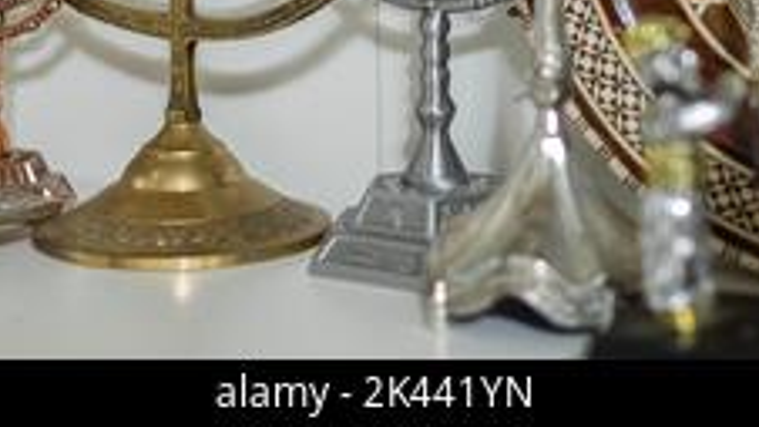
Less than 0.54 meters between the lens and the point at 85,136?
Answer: No
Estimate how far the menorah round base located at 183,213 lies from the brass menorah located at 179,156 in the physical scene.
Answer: 0.026 meters
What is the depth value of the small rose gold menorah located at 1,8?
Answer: 0.982 meters
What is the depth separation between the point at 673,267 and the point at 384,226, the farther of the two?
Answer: 0.127 meters
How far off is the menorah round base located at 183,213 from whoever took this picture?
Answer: 0.894 meters
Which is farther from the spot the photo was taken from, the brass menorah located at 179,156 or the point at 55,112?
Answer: The point at 55,112
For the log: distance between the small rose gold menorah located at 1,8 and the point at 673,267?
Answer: 0.343 meters
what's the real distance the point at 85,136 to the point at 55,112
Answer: 0.017 meters
